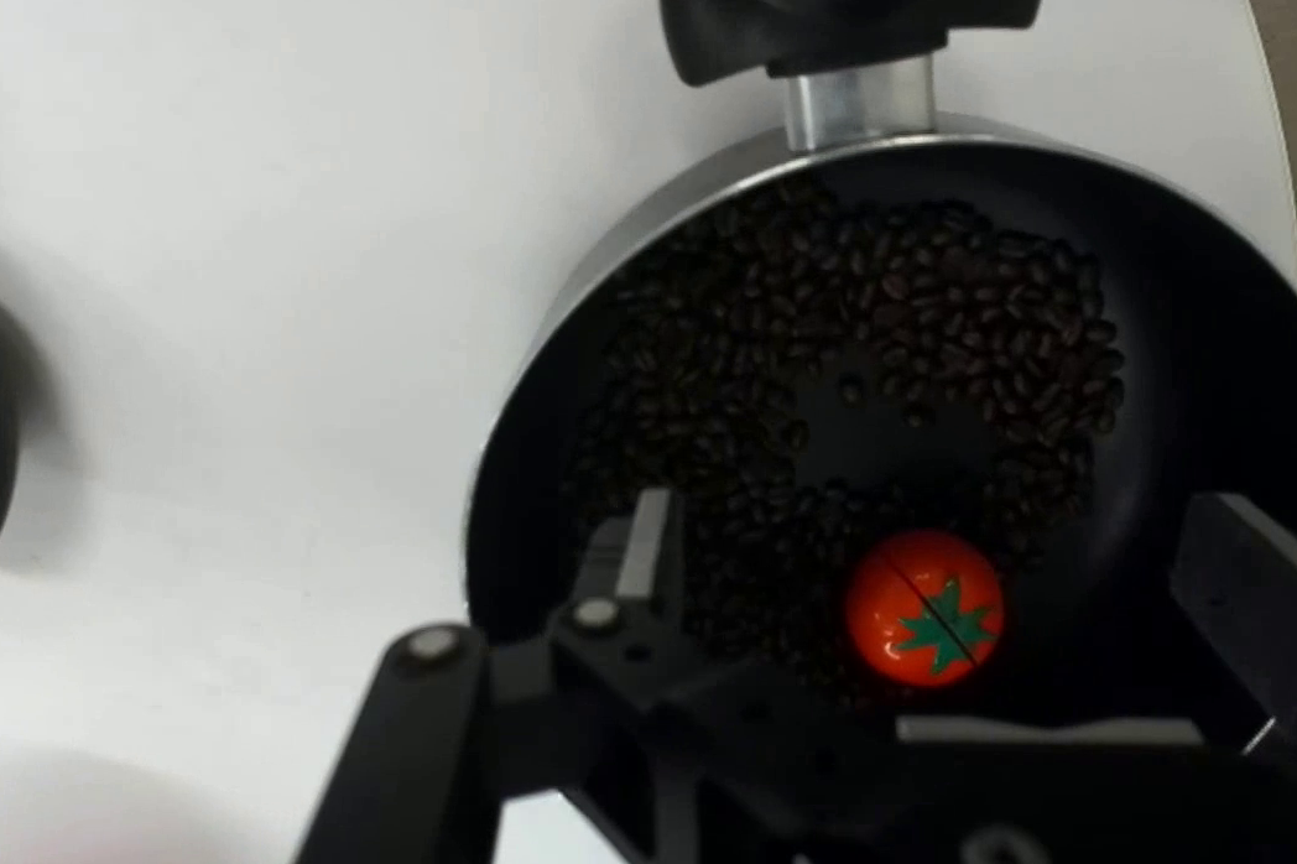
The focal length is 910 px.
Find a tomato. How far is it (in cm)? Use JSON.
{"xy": [925, 608], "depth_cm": 33.3}
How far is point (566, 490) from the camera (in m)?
0.340
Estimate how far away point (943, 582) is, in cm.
33.4
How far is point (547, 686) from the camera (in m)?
0.110
